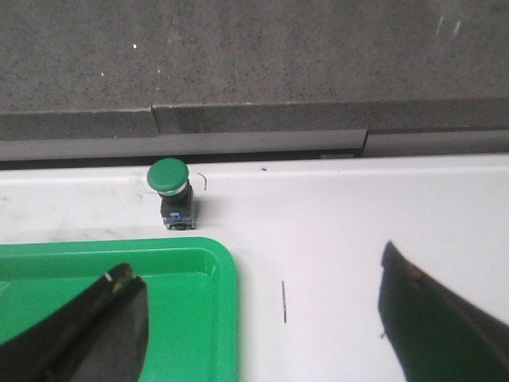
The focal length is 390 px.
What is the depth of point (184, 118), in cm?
40.0
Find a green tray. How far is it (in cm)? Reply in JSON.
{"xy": [189, 274], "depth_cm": 37.4}
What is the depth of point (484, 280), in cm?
36.5
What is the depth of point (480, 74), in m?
0.405
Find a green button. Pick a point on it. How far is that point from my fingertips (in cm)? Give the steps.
Where the fingertips would meet: pixel (262, 289), depth ≈ 11.7 cm
Green button: pixel (167, 177), depth ≈ 35.7 cm
Forward = object depth - fingertip depth = 35.7 - 11.7 = 24.0 cm
Right of the fingertips ≈ -8.0 cm
Down from the fingertips ≈ -3.6 cm
Total distance = √(forward² + right² + down²) = √(24.0² + (-8.0)² + (-3.6)²) = 25.6 cm
